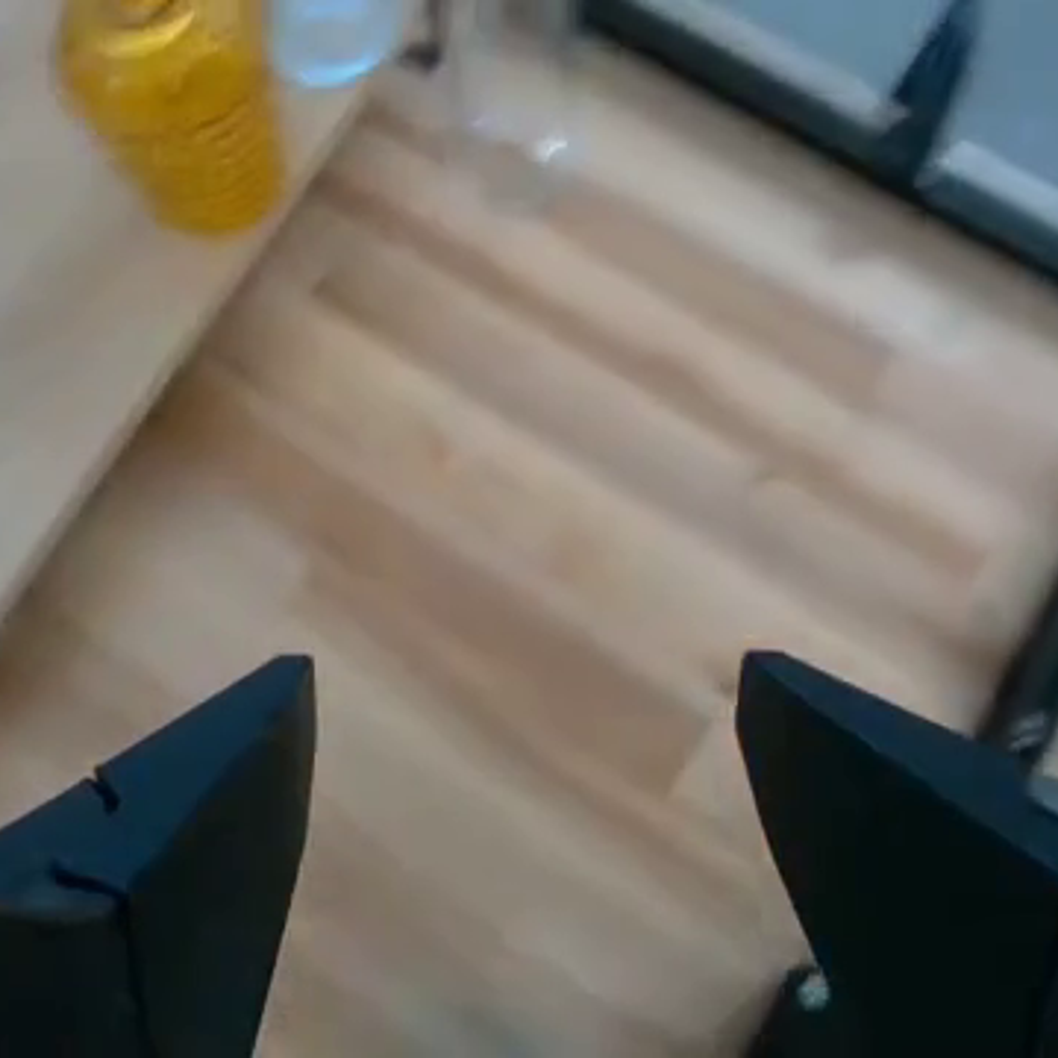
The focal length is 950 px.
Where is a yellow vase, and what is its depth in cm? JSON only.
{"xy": [168, 83], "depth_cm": 30.2}
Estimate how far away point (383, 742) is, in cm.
38.2
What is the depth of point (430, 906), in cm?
36.8
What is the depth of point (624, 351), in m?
0.420
